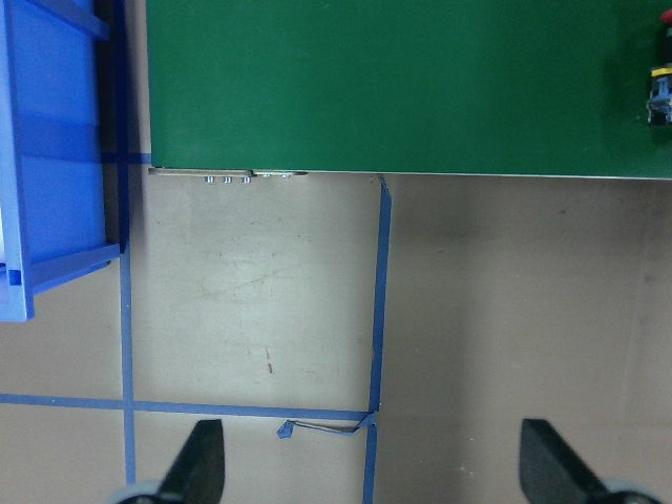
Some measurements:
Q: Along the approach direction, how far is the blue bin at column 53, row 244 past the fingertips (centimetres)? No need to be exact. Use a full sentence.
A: In the gripper's forward direction, the gap from the tips to the blue bin at column 53, row 244 measures 21 cm.
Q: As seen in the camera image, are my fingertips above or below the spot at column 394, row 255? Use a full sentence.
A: In the camera image, the fingertips are below the spot at column 394, row 255.
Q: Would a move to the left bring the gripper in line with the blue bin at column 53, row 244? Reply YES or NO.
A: YES
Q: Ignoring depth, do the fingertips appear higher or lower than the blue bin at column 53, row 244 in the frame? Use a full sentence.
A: In the frame, the fingertips appear lower than the blue bin at column 53, row 244.
